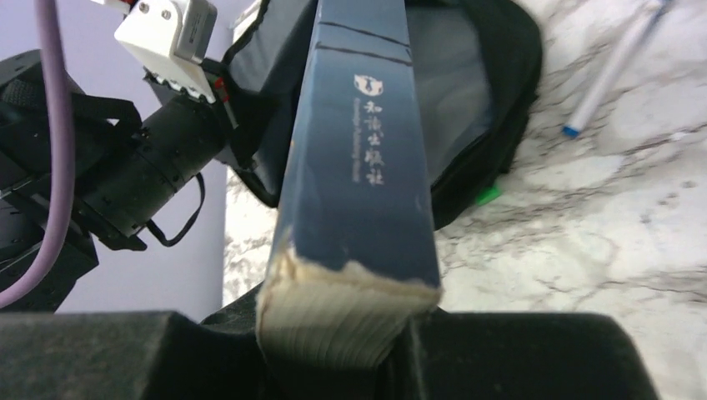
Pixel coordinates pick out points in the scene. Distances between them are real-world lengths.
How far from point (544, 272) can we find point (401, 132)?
30.6 centimetres

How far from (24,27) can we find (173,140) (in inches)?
23.32

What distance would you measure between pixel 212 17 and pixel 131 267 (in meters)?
0.607

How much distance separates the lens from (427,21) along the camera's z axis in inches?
15.44

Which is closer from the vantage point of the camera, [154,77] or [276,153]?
[154,77]

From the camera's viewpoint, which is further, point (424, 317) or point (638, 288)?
point (638, 288)

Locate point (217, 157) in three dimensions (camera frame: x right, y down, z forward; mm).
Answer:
(-125, -40, 327)

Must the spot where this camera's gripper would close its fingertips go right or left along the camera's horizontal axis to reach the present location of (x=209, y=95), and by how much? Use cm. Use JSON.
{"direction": "left", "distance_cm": 10.2}

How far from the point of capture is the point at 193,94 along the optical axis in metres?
0.273

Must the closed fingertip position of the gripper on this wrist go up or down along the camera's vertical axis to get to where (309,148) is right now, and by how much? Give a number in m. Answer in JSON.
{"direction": "up", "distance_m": 0.028}

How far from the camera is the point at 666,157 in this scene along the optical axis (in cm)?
27.0

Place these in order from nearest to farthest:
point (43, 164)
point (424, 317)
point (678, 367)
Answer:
1. point (424, 317)
2. point (43, 164)
3. point (678, 367)

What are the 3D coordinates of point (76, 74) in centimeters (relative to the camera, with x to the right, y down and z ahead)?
(-50.5, -23.1, 64.6)

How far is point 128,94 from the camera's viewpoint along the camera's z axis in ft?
2.310

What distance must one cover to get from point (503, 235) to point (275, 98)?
0.869 ft

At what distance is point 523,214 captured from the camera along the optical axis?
0.340 meters

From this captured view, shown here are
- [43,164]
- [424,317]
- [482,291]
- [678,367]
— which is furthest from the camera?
[482,291]

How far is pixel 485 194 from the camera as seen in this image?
36.1 centimetres

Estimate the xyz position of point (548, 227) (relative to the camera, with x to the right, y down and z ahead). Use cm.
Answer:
(17.4, 2.2, 32.5)

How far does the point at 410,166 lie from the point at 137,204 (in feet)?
0.817

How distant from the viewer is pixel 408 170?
68 millimetres

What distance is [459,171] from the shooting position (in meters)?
0.314

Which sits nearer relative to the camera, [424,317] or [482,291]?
[424,317]

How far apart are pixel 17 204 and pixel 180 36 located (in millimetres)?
139

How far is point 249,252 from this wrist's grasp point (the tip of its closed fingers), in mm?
580

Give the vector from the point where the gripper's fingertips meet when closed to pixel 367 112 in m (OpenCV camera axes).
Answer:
(0.008, -0.038, -0.073)

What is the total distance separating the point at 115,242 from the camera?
257 millimetres
